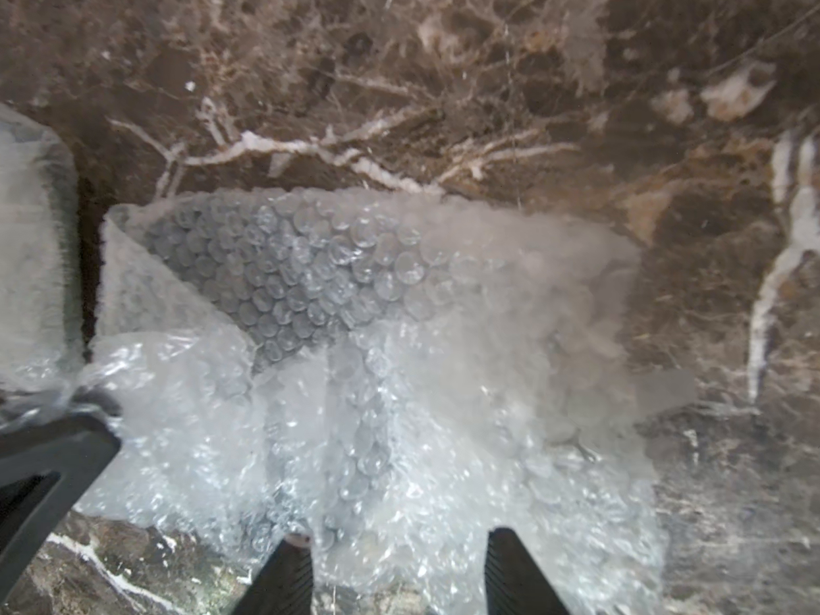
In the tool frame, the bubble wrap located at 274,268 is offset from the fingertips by 4.7 cm to the left, 2.4 cm up and 9.1 cm forward.
